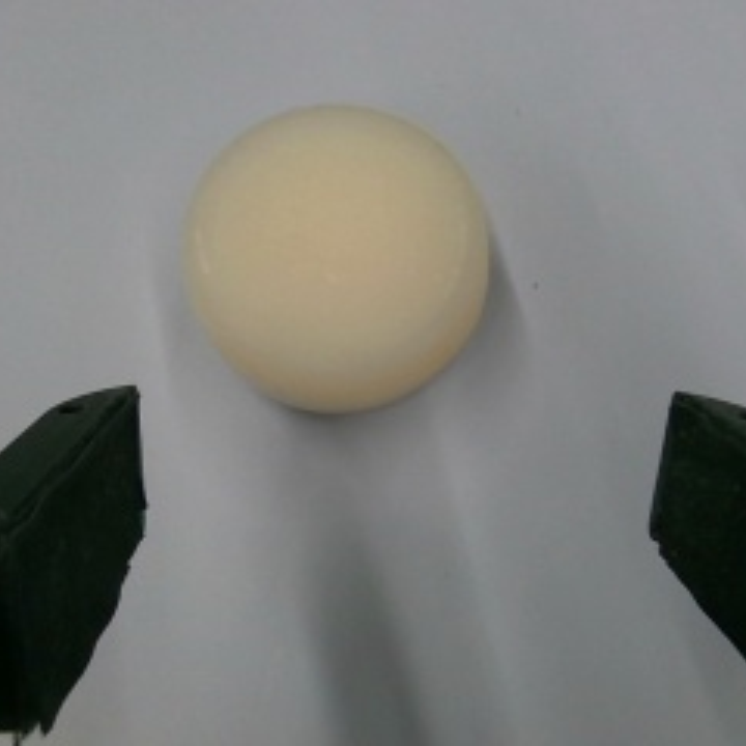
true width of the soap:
6.3 cm
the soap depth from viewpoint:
13.1 cm
